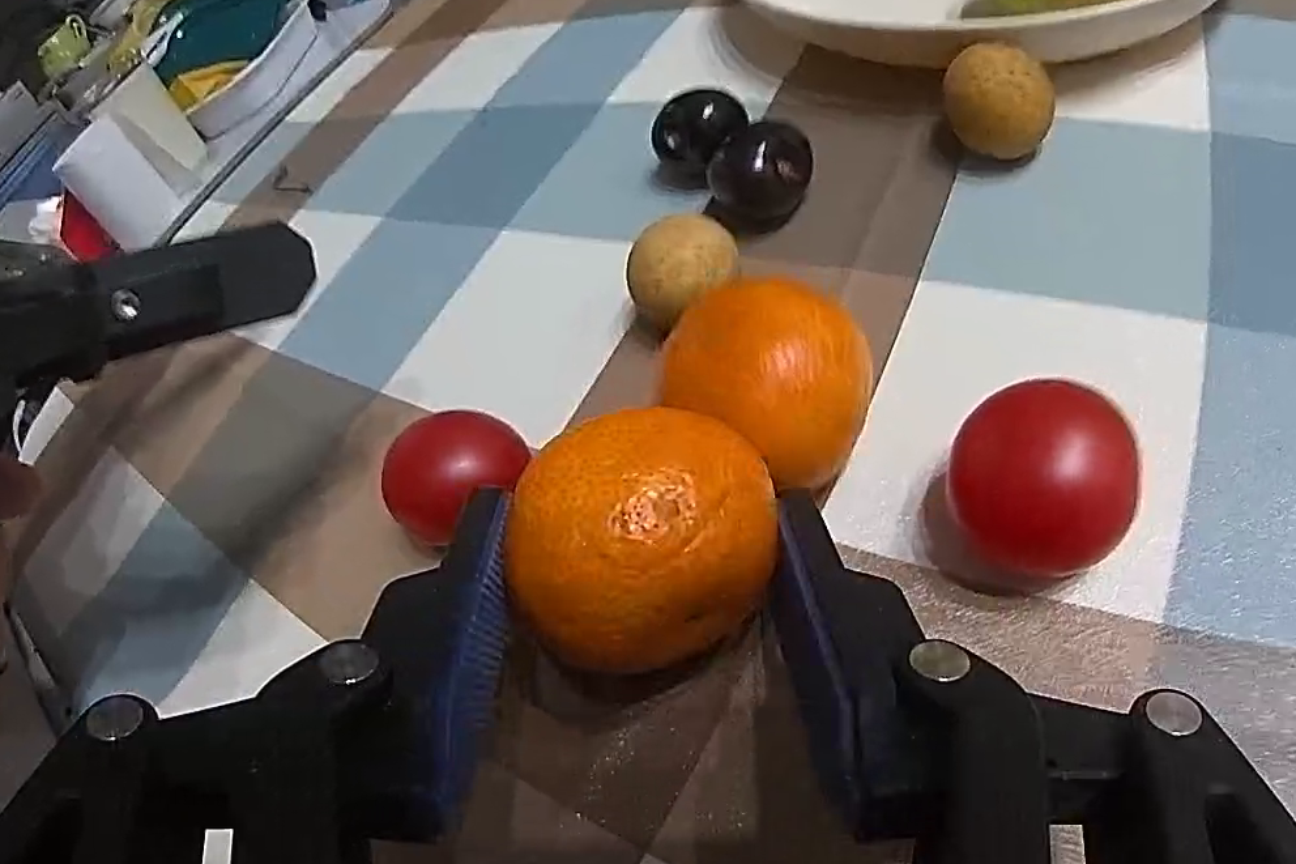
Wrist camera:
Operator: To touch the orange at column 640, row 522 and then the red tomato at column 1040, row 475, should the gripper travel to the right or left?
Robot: right
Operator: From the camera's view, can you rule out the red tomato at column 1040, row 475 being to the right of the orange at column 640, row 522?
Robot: no
